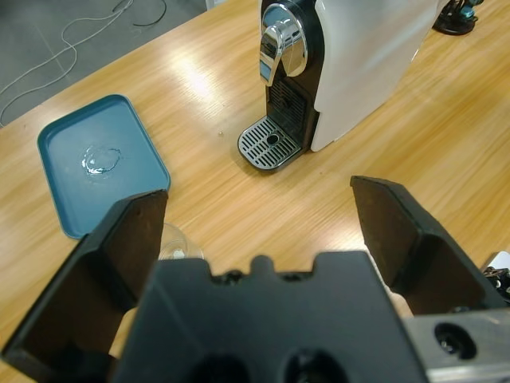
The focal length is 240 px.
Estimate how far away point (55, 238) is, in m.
0.348
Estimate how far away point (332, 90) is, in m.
0.263
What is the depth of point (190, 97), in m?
0.432
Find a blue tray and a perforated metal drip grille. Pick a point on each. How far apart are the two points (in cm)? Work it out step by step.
Blue tray: at (100, 157), depth: about 39.4 cm
Perforated metal drip grille: at (264, 144), depth: about 36.5 cm
Difference across the image: about 27.5 cm
Depth difference = 39.4 - 36.5 = 2.9 cm
Distance = sqrt(difference across the image^2 + depth difference^2) = sqrt(27.5^2 + 2.9^2) = 27.7 cm
